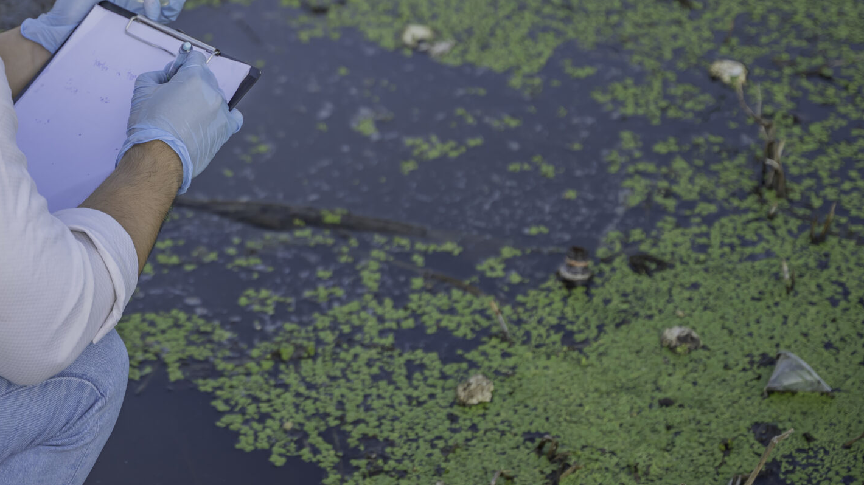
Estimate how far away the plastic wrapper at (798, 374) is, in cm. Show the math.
Edge pixels: (764, 388), (831, 389)
True size ≈ 8.6 cm
Apparent size = sqrt((831 - 764)^2 + (389 - 388)^2) = 67 px
Focal length ≈ 2850 px
Depth = focal length * true size / apparent size = 2850 * 8.6 / 67 = 365.8 cm
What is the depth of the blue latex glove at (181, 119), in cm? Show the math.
Edge pixels: (205, 61), (120, 159)
True size ≈ 11.7 cm
Apparent size = sqrt((205 - 120)^2 + (159 - 61)^2) = 130 px
Depth = focal length * true size / apparent size = 2850 * 11.7 / 130 = 256.5 cm
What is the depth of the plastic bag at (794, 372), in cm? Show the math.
Edge pixels: (764, 389), (831, 390)
True size ≈ 8.6 cm
Apparent size = sqrt((831 - 764)^2 + (390 - 389)^2) = 67 px
Depth = focal length * true size / apparent size = 2850 * 8.6 / 67 = 365.8 cm
